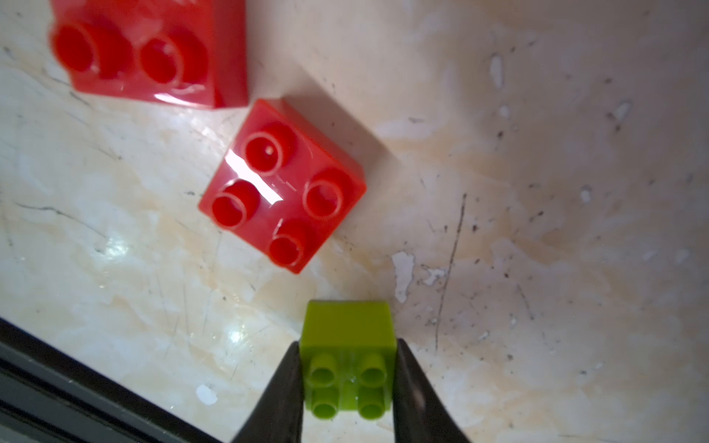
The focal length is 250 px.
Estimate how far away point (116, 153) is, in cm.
7.8
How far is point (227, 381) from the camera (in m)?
0.115
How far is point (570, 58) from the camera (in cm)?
6.6
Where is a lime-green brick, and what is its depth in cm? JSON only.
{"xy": [348, 340], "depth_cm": 8.0}
